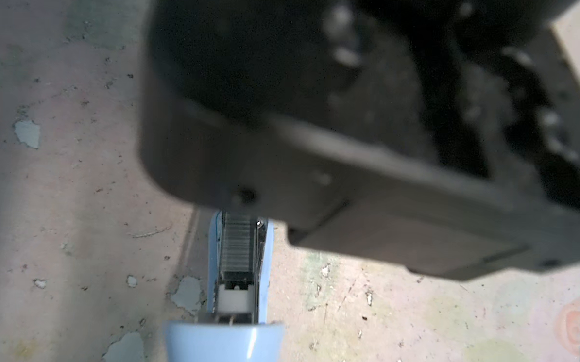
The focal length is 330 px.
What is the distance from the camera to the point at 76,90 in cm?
14.8

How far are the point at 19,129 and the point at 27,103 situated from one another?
0.036ft

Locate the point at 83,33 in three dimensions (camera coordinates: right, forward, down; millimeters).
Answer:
(-94, 153, -61)

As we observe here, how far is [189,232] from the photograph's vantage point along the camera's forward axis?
14.9cm

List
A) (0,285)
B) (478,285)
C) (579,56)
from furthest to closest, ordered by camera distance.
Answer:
1. (579,56)
2. (478,285)
3. (0,285)

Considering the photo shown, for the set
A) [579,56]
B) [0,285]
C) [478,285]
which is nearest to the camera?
[0,285]

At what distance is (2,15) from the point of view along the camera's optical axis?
5.77 inches

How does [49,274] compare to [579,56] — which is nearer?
[49,274]

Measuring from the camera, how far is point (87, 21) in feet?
0.506

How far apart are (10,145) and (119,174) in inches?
1.76

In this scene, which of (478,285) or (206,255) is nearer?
(206,255)

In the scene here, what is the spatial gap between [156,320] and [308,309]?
7.0 centimetres

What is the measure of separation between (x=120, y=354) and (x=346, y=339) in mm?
104

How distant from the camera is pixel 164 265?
0.143 meters

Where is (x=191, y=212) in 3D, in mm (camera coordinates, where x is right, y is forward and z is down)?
(-46, 151, 15)

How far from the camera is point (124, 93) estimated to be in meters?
0.152

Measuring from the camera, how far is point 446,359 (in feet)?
0.553

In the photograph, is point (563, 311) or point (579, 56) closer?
point (563, 311)

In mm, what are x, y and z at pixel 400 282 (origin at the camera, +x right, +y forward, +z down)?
(58, 169, 51)

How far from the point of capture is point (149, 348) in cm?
13.6

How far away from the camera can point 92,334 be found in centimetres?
13.2

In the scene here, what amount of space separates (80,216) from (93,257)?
18mm

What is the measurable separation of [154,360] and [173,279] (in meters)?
0.033
